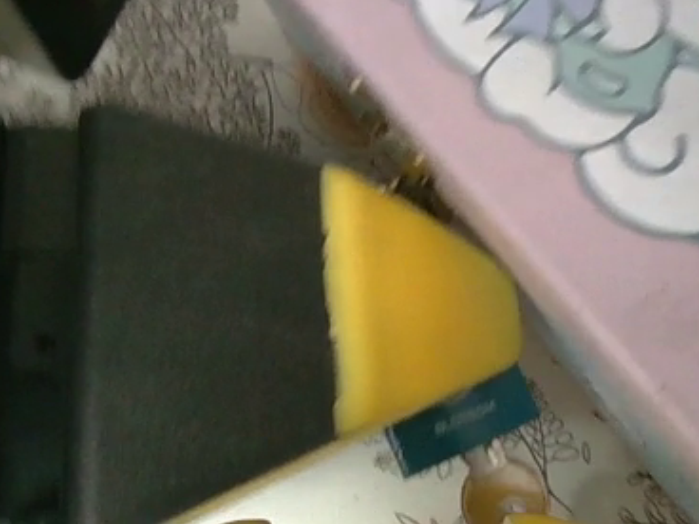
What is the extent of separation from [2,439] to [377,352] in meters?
0.05

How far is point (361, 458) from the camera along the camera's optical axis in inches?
6.23

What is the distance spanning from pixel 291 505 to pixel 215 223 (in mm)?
85

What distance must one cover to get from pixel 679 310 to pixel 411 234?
3.7cm

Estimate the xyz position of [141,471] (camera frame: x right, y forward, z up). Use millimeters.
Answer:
(-25, 89, -25)

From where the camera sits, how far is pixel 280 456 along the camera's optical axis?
90 millimetres

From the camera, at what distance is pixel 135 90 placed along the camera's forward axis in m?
0.20

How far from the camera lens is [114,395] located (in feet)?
0.30

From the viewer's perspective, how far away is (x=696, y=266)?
80mm

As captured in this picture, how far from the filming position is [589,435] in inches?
5.82

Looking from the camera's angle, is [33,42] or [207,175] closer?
[207,175]

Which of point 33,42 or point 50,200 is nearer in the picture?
point 50,200

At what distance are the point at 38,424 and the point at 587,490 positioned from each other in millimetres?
103

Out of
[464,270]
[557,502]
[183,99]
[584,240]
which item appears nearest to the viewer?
[584,240]

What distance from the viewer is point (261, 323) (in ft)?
0.31

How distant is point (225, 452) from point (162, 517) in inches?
0.40

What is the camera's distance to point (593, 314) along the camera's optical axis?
85mm

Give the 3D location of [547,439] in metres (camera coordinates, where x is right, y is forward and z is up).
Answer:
(0.041, 0.150, -0.036)

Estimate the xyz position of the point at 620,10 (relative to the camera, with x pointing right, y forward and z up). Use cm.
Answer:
(3.4, 9.1, 3.1)

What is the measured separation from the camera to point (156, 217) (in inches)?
3.82

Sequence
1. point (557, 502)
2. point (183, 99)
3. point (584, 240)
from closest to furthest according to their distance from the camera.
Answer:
point (584, 240)
point (557, 502)
point (183, 99)

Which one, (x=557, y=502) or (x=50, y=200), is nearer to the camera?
(x=50, y=200)

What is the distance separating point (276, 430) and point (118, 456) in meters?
0.02
